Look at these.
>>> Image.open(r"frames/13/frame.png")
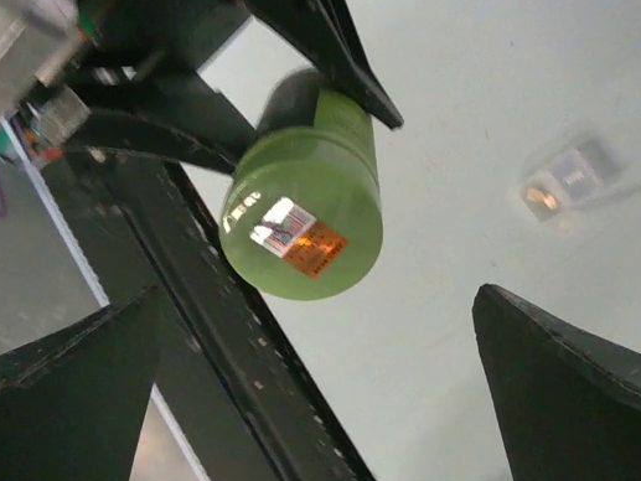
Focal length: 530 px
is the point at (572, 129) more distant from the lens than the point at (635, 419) yep
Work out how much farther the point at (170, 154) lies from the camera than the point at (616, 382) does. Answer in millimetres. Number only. 124
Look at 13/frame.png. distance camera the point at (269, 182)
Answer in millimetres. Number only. 149
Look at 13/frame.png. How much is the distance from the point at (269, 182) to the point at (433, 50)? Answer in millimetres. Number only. 366
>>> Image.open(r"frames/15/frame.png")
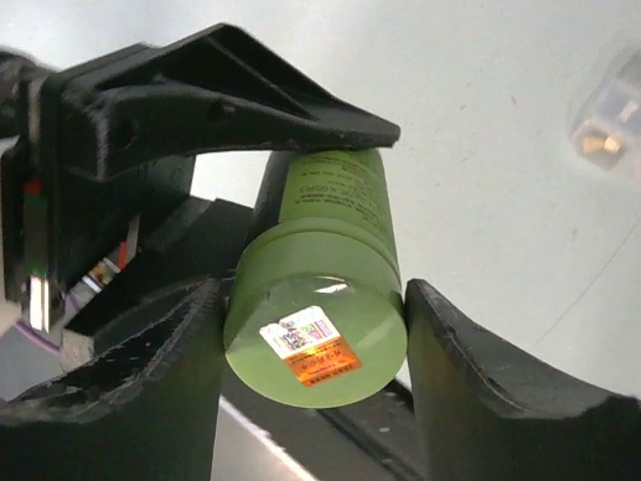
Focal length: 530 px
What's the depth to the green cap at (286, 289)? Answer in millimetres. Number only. 129
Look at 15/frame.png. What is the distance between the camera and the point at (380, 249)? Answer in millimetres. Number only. 145
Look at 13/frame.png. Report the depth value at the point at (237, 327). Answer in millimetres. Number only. 490
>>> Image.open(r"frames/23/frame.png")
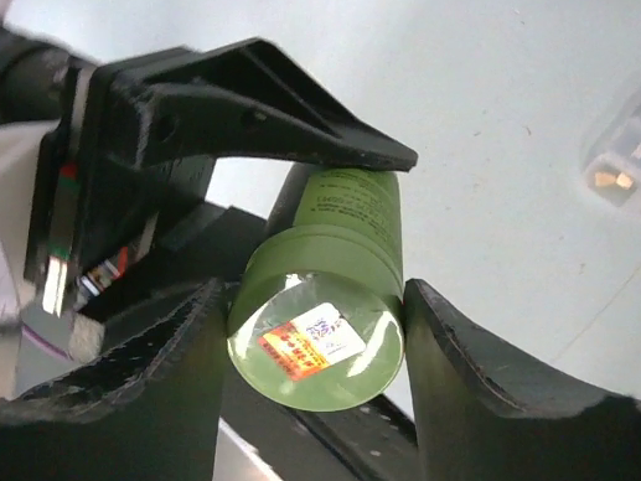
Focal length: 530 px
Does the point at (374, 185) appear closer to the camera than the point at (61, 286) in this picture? nope
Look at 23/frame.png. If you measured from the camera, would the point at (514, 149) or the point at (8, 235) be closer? point at (8, 235)
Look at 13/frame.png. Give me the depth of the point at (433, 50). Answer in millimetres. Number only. 463
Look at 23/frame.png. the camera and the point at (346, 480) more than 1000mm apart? nope
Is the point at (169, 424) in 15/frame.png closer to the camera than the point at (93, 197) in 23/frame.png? yep
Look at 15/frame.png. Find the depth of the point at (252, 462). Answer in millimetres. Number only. 531
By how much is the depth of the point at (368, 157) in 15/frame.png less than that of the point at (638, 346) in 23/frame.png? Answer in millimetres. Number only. 188
